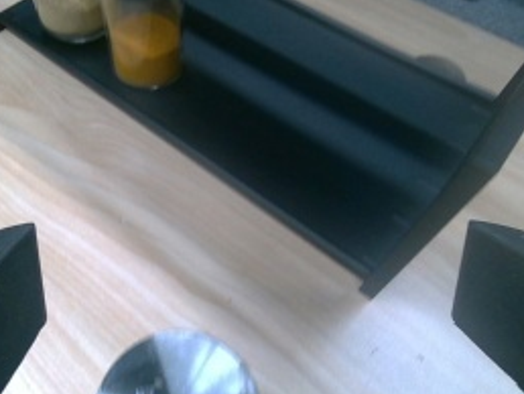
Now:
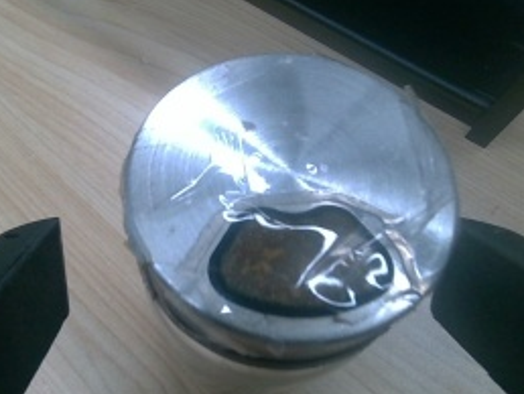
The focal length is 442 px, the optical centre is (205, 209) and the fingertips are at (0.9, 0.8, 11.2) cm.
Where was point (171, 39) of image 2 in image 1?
[144, 202]
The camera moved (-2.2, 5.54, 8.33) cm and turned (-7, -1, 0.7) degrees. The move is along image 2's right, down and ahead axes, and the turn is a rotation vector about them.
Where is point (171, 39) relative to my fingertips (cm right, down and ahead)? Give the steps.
Same point in image 1: (144, 202)
Lens distortion: small
With the camera's turn undone = (144, 202) rotated by (7, 1, -0.7) degrees = (151, 148)
Parallax in y = 148 - 39 = 109 px
Pixels from centre = 148 - 209 = -61 px
Depth = (focal length * move down - pixels from centre * move ahead) / parallax = (442 * 5.54 - (-61) * 8.33) / 109 = (2448.68 - (-508.13)) / 109 = 2956.81 / 109 = 27.1 cm
Right of the camera = (x - centre x) * depth / focal length = (171 - 205) * 27.1 / 442 = -2.1 cm
Down from the camera = (y - centre y) * depth / focal length = (39 - 209) * 27.1 / 442 = -10.4 cm
Offset = (right, down, depth) - fingertips = (-2.1, -10.4, 27.1) - (0.9, 0.8, 11.2) = (-3.0, -11.2, 15.9) cm
Between the fingers? no
